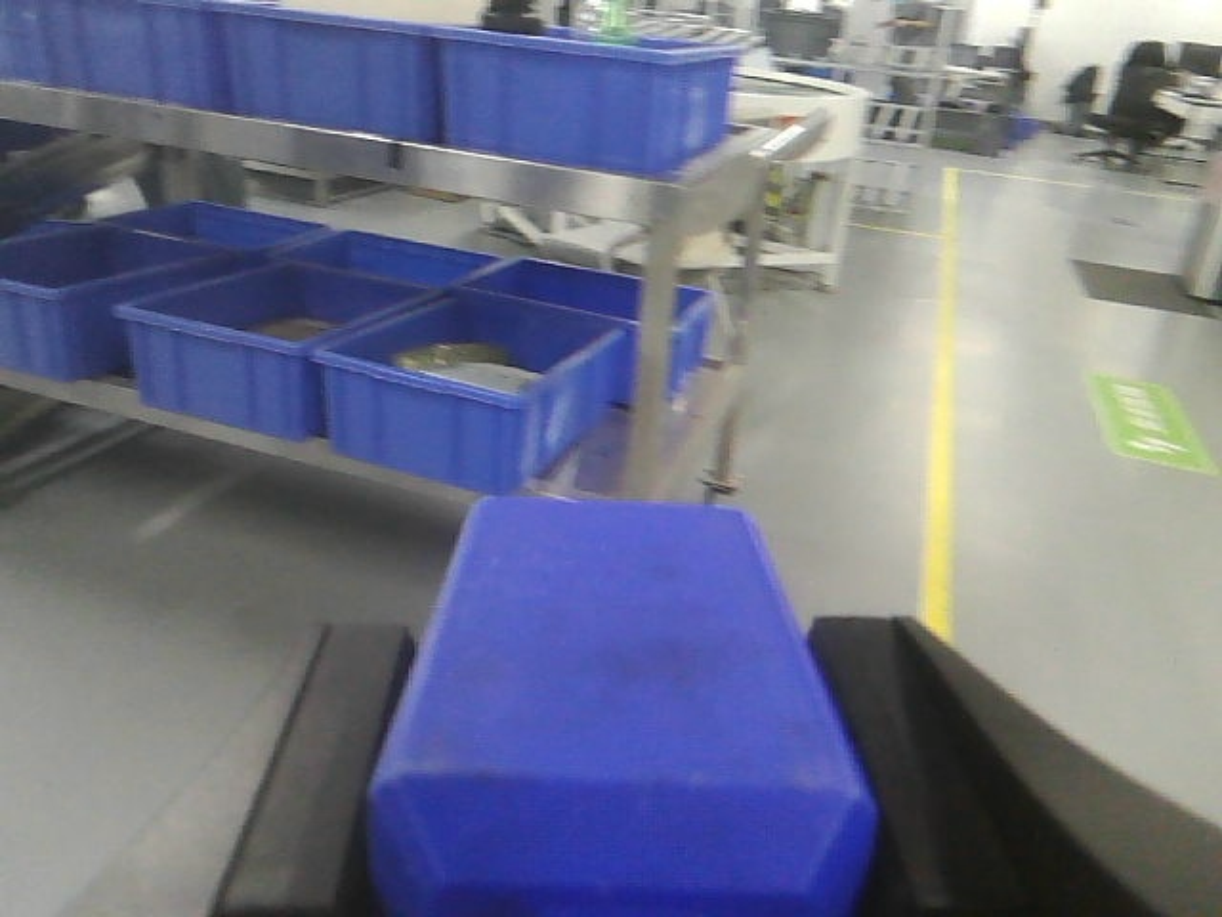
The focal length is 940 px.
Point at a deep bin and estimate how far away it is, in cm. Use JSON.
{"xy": [205, 363], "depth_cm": 144.8}
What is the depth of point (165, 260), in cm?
185.7
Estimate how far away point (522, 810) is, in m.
0.083
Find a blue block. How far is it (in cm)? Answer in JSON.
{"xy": [638, 109], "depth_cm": 112.9}
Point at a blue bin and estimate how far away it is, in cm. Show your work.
Pixel: (617, 744)
Edge pixels: (400, 707), (835, 707)
Apparent size = 835 - 400 = 435 px
Actual size: about 4.2 cm
Distance = focal length * actual size / apparent size = 940 * 4.2 / 435 = 9.1 cm
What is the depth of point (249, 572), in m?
1.893
